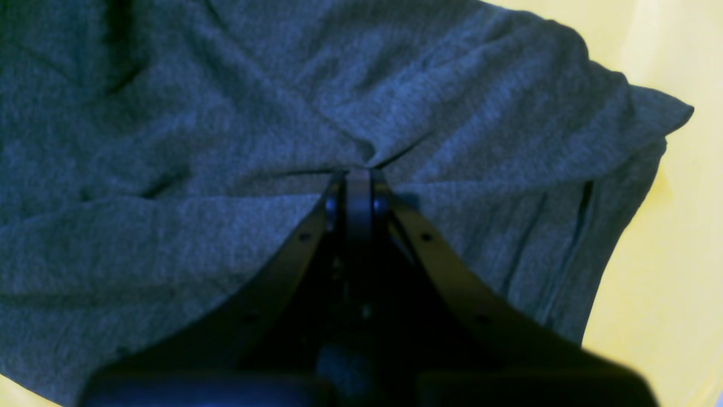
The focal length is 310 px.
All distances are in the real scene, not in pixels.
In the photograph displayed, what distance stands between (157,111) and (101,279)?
0.224ft

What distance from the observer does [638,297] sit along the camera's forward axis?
0.163 metres

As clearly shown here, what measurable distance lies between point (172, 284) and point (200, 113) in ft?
0.227

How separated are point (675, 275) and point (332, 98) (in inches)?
8.01

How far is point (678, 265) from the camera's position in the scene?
16.6cm

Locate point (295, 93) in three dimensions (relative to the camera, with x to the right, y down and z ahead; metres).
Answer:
(-0.027, -0.045, 0.126)

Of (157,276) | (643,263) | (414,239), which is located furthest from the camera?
(643,263)

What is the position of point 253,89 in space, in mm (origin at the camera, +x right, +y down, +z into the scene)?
(-44, -47, 126)

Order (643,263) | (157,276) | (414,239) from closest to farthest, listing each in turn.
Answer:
(414,239) < (157,276) < (643,263)

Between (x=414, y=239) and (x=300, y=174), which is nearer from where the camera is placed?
(x=414, y=239)

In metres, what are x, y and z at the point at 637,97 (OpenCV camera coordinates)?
(0.127, -0.049, 0.141)

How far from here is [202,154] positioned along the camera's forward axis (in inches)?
4.95

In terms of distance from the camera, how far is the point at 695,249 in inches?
6.55

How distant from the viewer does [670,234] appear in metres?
0.163

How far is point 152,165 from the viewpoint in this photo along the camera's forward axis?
123mm

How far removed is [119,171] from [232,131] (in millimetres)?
46

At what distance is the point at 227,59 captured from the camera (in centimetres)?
12.5

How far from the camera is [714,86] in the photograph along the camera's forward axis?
160mm

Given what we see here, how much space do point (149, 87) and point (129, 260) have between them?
0.228 feet

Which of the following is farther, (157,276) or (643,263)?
(643,263)

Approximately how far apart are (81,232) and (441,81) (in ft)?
0.500

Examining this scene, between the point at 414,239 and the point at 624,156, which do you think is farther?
the point at 624,156

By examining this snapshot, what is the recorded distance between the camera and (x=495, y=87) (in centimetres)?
12.9
